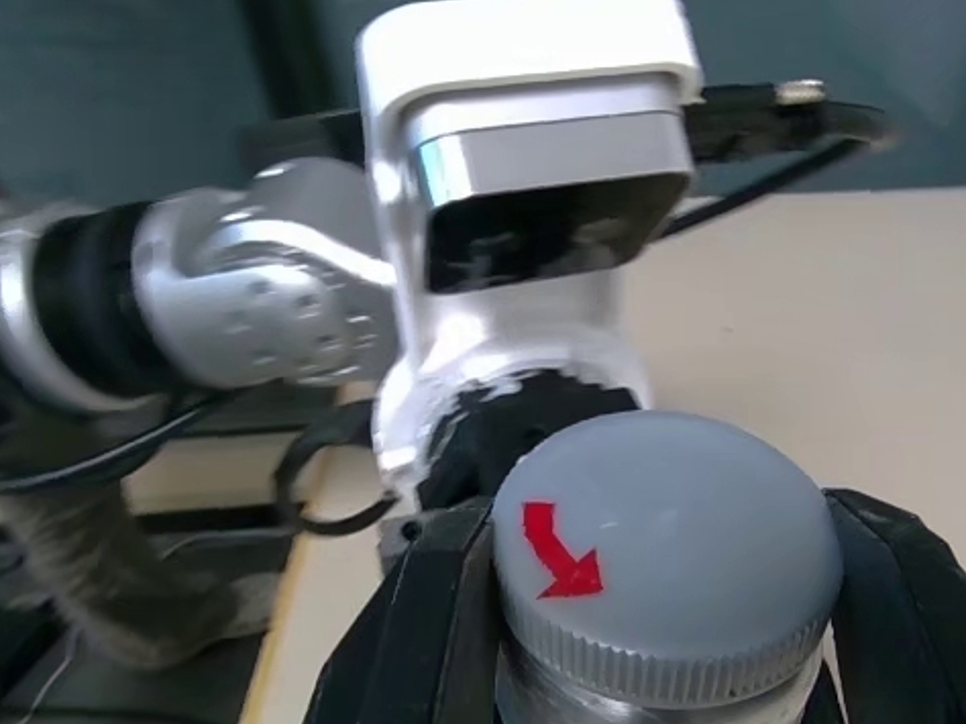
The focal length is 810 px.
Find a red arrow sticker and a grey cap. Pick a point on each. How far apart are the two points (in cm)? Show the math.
Red arrow sticker: pixel (575, 576), depth ≈ 10.4 cm
Grey cap: pixel (671, 551), depth ≈ 10.5 cm
Difference across the image ≈ 1.3 cm
Depth difference = 10.5 - 10.4 = 0.1 cm
Distance = sqrt(difference across the image^2 + depth difference^2) = sqrt(1.3^2 + 0.1^2) = 1.3 cm
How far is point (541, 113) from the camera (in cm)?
13.1
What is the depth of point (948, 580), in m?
0.10
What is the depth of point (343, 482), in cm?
38.7
